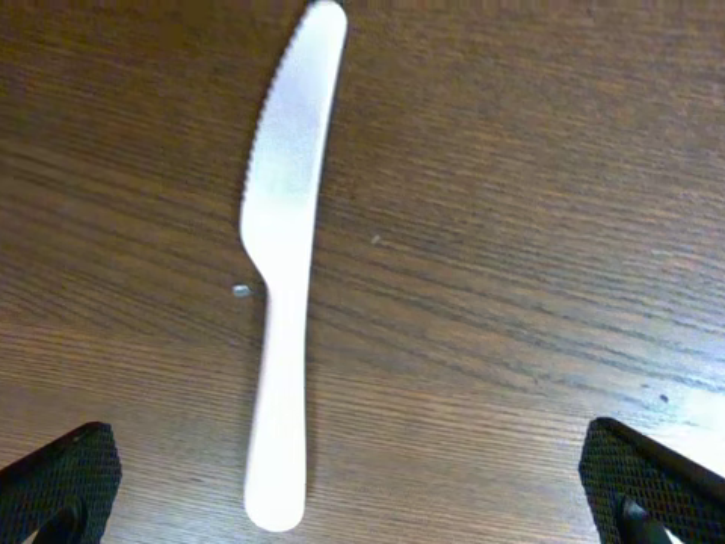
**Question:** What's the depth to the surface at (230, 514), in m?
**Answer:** 0.184 m

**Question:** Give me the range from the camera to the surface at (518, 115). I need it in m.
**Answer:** 0.134 m

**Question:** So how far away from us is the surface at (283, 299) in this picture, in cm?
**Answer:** 15.4 cm

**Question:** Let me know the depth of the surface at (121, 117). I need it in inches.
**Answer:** 5.6 in

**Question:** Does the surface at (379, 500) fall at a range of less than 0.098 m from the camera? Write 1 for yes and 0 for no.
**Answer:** 0

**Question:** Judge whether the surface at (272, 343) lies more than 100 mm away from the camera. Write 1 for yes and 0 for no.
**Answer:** 1

